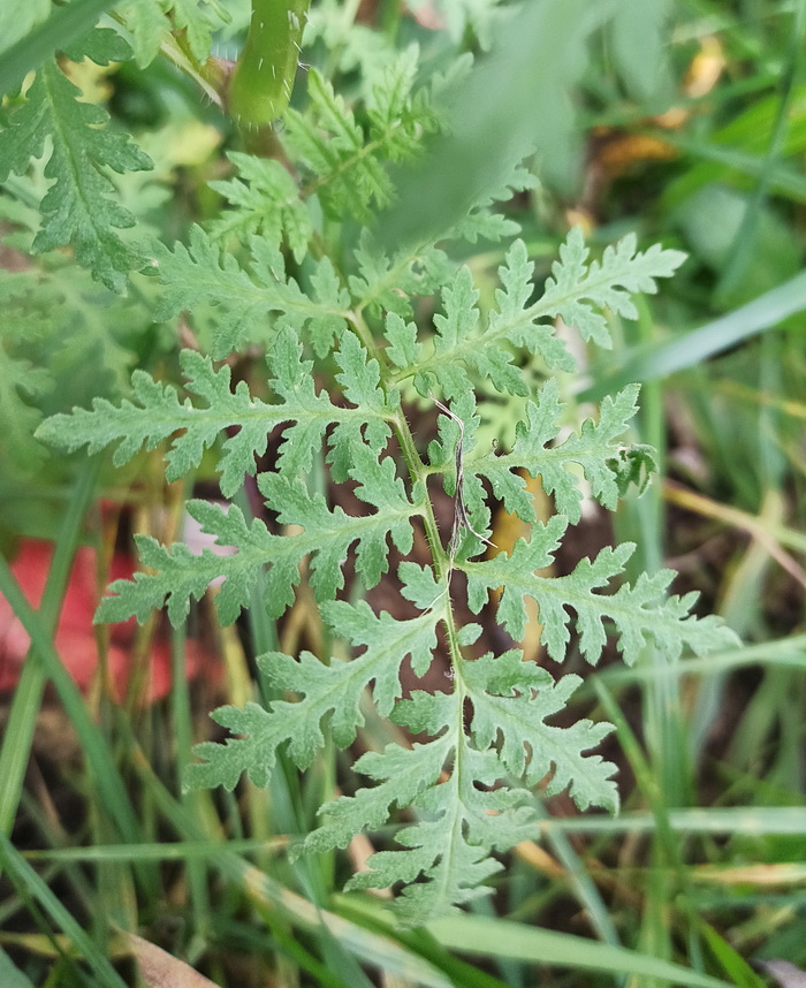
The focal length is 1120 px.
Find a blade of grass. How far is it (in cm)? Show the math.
Pixel: (559, 950)
Edge pixels: (427, 927), (727, 982)
Size in the image = sqrt((727 - 427)**2 + (982 - 927)**2) = 305 px
Real size ~ 5.5 cm
Distance = focal length * real size / size in the image = 1120 * 5.5 / 305 = 20.2 cm
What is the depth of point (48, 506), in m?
0.232
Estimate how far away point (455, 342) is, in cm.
17.4
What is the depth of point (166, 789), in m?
0.232
